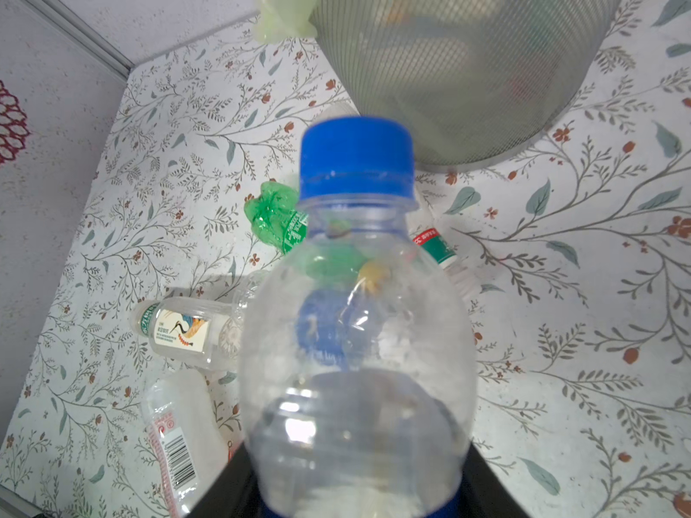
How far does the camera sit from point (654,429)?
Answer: Around 18 centimetres
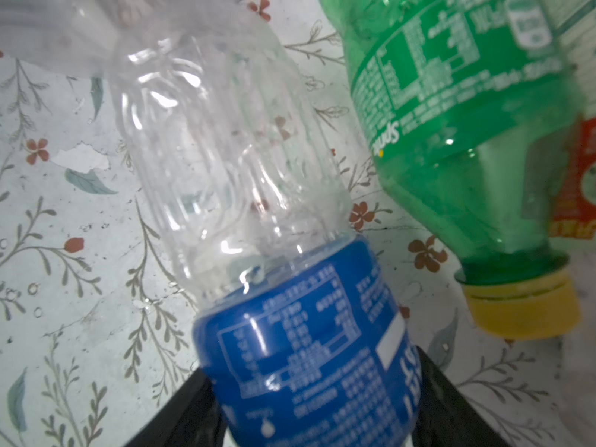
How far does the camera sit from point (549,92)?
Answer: Around 6 centimetres
